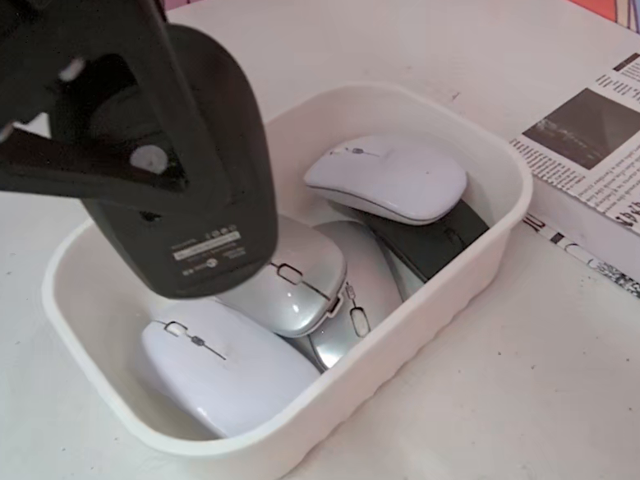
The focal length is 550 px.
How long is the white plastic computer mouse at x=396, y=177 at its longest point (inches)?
Approx. 3.8 inches
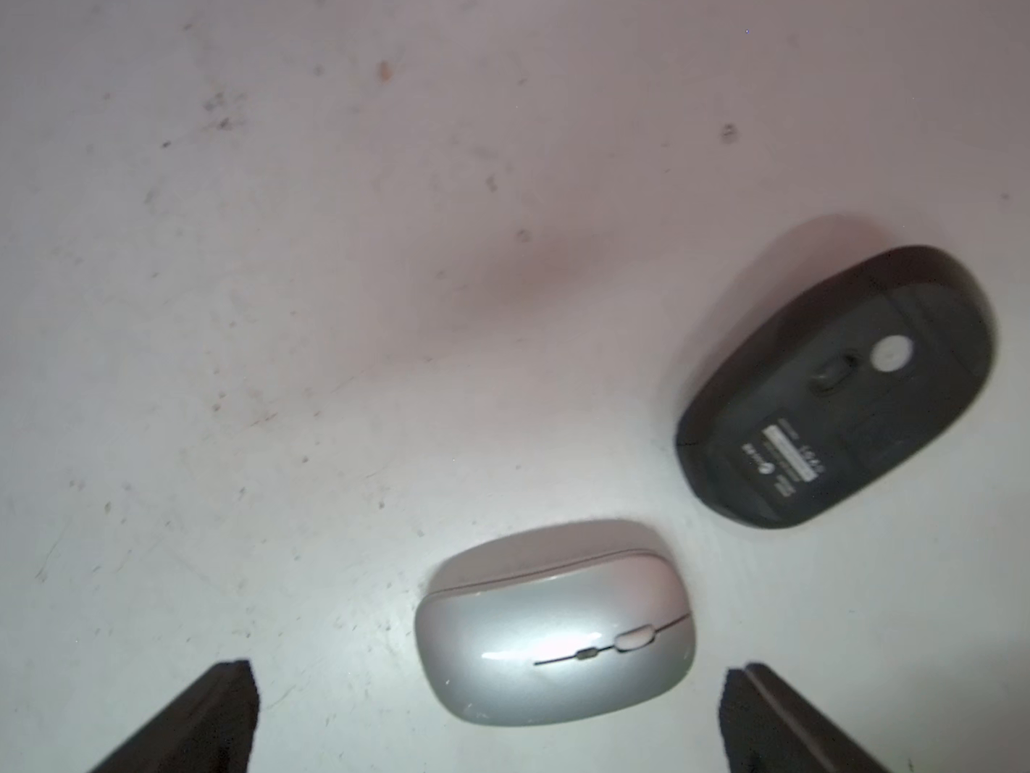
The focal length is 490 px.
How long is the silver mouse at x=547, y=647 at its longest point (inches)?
Approx. 4.2 inches
